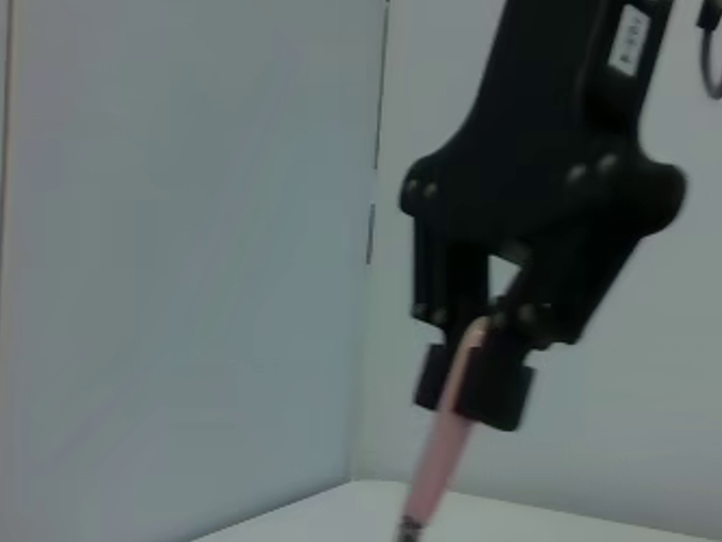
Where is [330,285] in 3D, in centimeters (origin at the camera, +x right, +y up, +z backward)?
(-2.1, -1.0, -92.6)

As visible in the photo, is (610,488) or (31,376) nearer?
(31,376)

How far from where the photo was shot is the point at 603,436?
922 millimetres

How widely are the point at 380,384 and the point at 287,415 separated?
11.7 centimetres

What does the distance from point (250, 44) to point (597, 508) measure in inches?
15.79

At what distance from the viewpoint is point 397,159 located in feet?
3.173

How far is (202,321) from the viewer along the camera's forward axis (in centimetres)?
77.5

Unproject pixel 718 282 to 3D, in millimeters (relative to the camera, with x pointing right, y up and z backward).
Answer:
(236, -8, -890)

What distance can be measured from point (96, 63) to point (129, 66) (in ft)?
0.092

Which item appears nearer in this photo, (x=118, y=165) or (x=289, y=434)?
(x=118, y=165)

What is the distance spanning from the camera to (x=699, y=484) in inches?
35.43

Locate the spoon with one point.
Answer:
(426, 512)

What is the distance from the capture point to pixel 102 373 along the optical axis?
27.14 inches

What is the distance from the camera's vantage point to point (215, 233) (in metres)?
0.778

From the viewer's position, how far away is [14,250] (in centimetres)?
61.7

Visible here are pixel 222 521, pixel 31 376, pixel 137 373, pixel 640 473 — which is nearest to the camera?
pixel 31 376

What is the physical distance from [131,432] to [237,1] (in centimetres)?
25.9

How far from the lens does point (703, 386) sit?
89.7 centimetres
